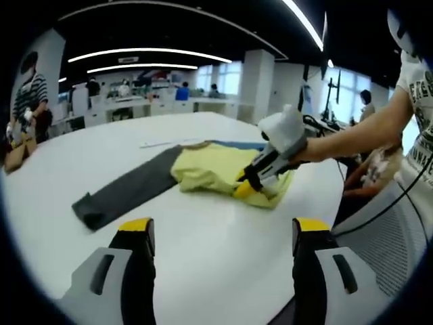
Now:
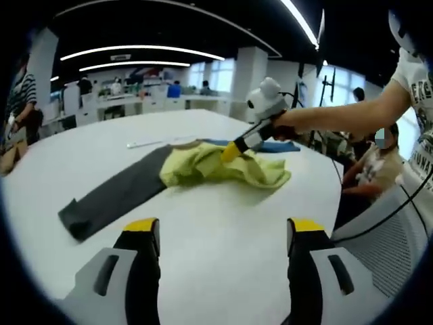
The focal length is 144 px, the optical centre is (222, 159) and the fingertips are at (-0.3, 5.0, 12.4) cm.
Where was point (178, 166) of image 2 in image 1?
[188, 164]
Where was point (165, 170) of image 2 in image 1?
[176, 168]
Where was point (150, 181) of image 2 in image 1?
[162, 178]
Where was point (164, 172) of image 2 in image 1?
[175, 169]
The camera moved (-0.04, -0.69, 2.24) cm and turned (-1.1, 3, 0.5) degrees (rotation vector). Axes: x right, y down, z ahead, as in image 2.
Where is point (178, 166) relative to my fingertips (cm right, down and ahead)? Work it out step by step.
In image 1: (188, 164)
Lens distortion: small
Corrected for the turn = (188, 164) rotated by (1.1, -3, -0.5) degrees = (180, 162)
Shift in y = 162 - 166 = -4 px, too small to triangulate
Depth: about 29.6 cm
Right of the camera: about -9.4 cm
Down from the camera: about 1.3 cm
Offset = (right, down, depth) - fingertips = (-9.4, 1.3, 29.6) - (-0.3, 5.0, 12.4) = (-9.1, -3.7, 17.2) cm
Between the fingers? no
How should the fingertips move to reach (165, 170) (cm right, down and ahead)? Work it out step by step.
In image 1: (176, 168)
Lens distortion: small
Corrected for the turn = (176, 168) rotated by (1.1, -3, -0.5) degrees = (168, 166)
Shift in y = 166 - 170 = -4 px, too small to triangulate
Depth: about 33.2 cm
Right of the camera: about -14.0 cm
Down from the camera: about 2.7 cm
Offset = (right, down, depth) - fingertips = (-14.0, 2.7, 33.2) - (-0.3, 5.0, 12.4) = (-13.7, -2.3, 20.8) cm
Between the fingers? no
